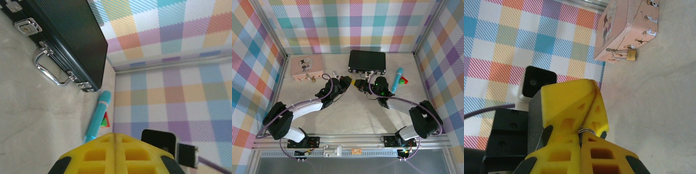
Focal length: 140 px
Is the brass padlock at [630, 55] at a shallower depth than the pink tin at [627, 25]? No.
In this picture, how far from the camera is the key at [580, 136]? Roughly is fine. 83 millimeters, roughly.
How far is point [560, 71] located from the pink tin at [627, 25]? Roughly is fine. My estimate is 432 millimeters.
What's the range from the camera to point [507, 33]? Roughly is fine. I'd say 653 millimeters.
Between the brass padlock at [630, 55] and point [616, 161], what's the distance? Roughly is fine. Close to 406 millimeters.
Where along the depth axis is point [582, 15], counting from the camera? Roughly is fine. Looks like 721 millimeters.
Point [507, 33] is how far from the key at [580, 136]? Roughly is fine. 716 millimeters
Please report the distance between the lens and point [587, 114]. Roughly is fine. Roughly 94 millimeters from the viewpoint.
